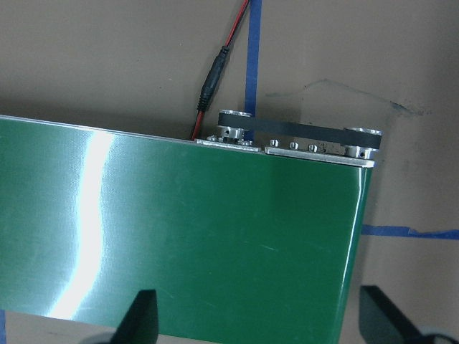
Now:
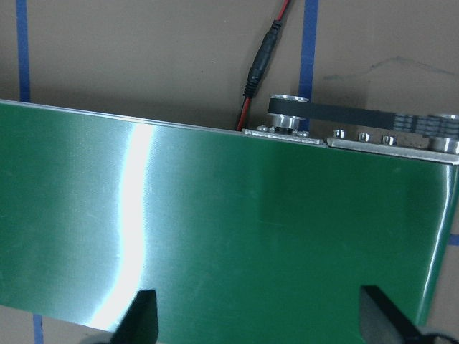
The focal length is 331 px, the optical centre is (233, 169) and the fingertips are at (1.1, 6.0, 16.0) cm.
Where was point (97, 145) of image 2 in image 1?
[58, 152]
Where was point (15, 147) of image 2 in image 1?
out of view
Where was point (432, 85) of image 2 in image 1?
[353, 103]
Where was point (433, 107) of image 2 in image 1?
[353, 121]
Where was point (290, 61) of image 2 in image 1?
[237, 80]
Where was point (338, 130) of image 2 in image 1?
[274, 140]
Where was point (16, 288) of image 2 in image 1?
out of view
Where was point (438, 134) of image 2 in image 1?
[352, 143]
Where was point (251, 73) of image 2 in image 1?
[203, 90]
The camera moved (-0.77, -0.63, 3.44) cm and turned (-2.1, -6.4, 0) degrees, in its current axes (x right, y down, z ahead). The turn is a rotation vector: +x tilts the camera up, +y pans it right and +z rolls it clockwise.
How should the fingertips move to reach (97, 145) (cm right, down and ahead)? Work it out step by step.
Match in image 1: (58, 152)
Lens distortion: small
With the camera's turn undone = (58, 152) rotated by (2.1, 6.4, 0) degrees = (102, 141)
Disparity in x = 102 − 97 = 5 px, too small to triangulate
Depth ≈ 21.7 cm
Right of the camera = (x − centre x) × depth ÷ focal length = (97 − 233) × 21.7 ÷ 331 = -8.9 cm
Down from the camera = (y − centre y) × depth ÷ focal length = (145 − 169) × 21.7 ÷ 331 = -1.6 cm
Offset = (right, down, depth) − fingertips = (-8.9, -1.6, 21.7) − (1.1, 6.0, 16.0) = (-10.0, -7.6, 5.7) cm
Between the fingers? no
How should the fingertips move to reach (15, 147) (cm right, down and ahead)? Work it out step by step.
Match in image 1: out of view, so can't triangulate
Depth ≈ 22.7 cm
Right of the camera = (x − centre x) × depth ÷ focal length = (15 − 233) × 22.7 ÷ 331 = -15.0 cm
Down from the camera = (y − centre y) × depth ÷ focal length = (147 − 169) × 22.7 ÷ 331 = -1.5 cm
Offset = (right, down, depth) − fingertips = (-15.0, -1.5, 22.7) − (1.1, 6.0, 16.0) = (-16.1, -7.5, 6.7) cm
Between the fingers? no
